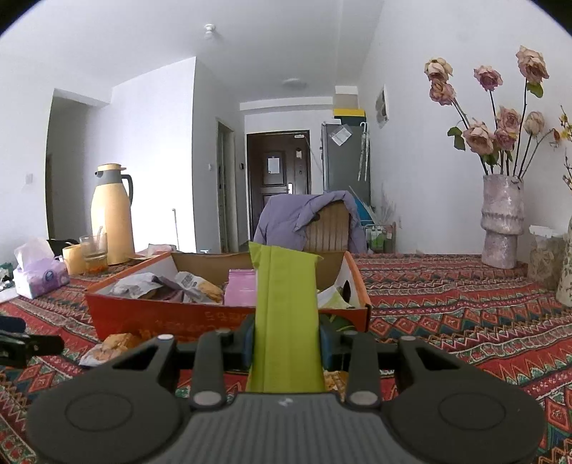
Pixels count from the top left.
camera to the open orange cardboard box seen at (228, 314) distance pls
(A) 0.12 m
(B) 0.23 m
(B) 0.23 m
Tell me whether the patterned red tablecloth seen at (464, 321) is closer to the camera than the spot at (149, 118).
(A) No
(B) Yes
(B) Yes
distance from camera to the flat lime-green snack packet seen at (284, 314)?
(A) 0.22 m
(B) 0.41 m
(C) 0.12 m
(C) 0.12 m
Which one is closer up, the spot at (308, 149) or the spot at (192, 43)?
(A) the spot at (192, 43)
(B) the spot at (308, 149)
(A) the spot at (192, 43)
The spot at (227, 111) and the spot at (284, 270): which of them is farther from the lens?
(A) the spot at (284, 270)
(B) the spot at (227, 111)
(B) the spot at (227, 111)
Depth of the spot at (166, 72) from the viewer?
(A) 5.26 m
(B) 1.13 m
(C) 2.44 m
(C) 2.44 m
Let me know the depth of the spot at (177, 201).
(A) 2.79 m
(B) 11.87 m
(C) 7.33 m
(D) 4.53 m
(A) 2.79 m
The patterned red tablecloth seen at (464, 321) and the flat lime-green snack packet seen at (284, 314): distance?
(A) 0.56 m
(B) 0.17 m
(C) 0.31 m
(C) 0.31 m
